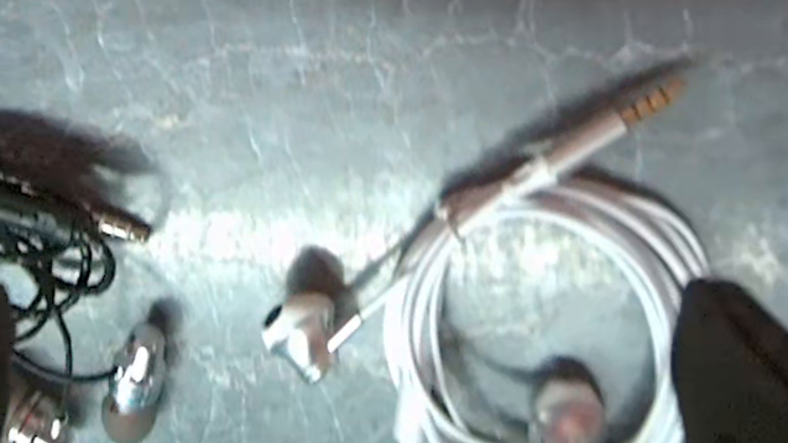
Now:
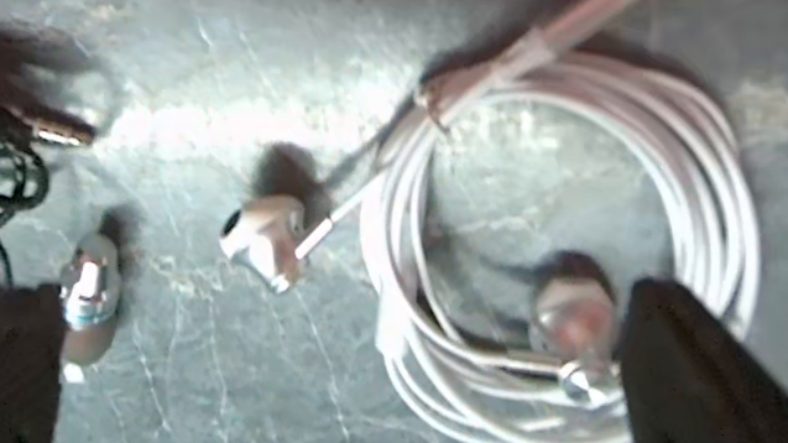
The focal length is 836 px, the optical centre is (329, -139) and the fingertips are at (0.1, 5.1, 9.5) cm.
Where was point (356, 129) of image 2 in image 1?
[382, 236]
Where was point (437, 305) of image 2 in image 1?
[449, 399]
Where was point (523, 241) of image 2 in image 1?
[524, 346]
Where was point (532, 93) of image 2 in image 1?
[536, 211]
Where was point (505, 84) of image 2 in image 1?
[513, 202]
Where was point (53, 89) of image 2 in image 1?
[116, 189]
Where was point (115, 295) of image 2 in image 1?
[159, 381]
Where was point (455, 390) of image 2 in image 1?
out of view
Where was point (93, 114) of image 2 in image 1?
[150, 213]
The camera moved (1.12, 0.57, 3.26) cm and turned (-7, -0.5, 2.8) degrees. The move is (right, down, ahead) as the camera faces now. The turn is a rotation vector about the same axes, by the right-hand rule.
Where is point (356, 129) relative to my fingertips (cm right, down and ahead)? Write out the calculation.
Match in image 1: (382, 236)
Lens distortion: small
Corrected for the turn = (382, 236) rotated by (7, 0.5, -2.8) degrees = (402, 116)
Disparity in x = 402 - 356 = 46 px
Pixels from centre = 402 - 329 = 73 px
Depth = (focal length × move right - pixels from centre × move ahead) / disparity = (836 × 1.12 - 73 × 3.26) / 46 = (936.32 - 237.98) / 46 = 698.34 / 46 = 15.2 cm
Right of the camera ≈ 0.5 cm
Down from the camera ≈ 4.5 cm
From the fingertips = (right, down, depth) - fingertips = (0.5, 4.5, 15.2) - (0.1, 5.1, 9.5) = (0.4, -0.6, 5.7) cm
Between the fingers? no
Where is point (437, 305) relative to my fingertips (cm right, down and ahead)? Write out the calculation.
Match in image 1: (449, 399)
Lens distortion: small, but non-square pixels can throw off triangulation
Depth ≈ 14.8 cm
Right of the camera ≈ 1.9 cm
Down from the camera ≈ 7.3 cm
From the fingertips = (right, down, depth) - fingertips = (1.9, 7.3, 14.8) - (0.1, 5.1, 9.5) = (1.8, 2.2, 5.3) cm
Between the fingers? no
